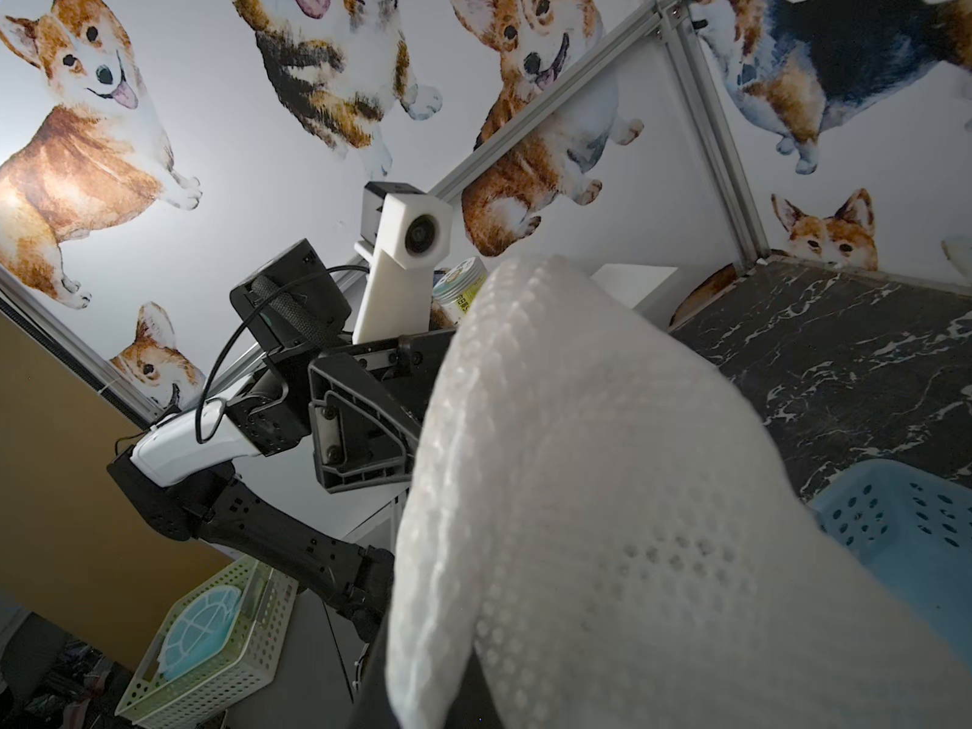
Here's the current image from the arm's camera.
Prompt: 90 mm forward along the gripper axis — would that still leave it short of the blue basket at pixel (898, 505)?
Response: yes

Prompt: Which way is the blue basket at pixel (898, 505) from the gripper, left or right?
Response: right

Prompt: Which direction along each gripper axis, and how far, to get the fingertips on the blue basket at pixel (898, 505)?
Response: right by 376 mm, down by 148 mm, forward by 187 mm

